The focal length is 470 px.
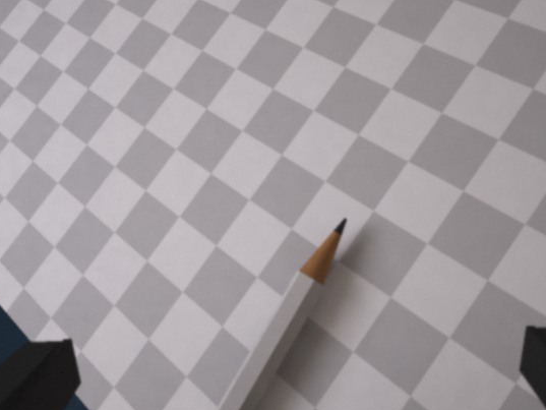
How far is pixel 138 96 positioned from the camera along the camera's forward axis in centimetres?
17.9

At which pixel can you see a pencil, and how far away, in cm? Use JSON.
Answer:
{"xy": [268, 351], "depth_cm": 12.3}

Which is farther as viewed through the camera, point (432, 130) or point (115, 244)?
point (115, 244)

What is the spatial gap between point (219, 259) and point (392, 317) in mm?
55

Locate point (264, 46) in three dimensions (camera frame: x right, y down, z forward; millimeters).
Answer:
(-3, -56, 166)

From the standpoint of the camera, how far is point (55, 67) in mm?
200

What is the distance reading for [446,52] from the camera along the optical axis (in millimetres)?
141

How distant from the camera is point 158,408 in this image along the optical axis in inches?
5.44

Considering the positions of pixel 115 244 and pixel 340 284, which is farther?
pixel 115 244

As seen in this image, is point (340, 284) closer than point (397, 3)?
Yes

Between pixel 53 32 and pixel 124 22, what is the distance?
0.121ft

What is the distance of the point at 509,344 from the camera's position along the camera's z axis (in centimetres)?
11.2

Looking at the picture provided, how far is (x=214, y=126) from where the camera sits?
0.534 feet

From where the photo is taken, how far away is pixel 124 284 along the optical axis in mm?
155

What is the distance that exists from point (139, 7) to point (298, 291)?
13.7 centimetres

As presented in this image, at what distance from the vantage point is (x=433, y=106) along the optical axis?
0.451ft

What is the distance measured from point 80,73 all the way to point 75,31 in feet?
0.076

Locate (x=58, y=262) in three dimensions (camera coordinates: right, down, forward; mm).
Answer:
(-75, 20, 167)
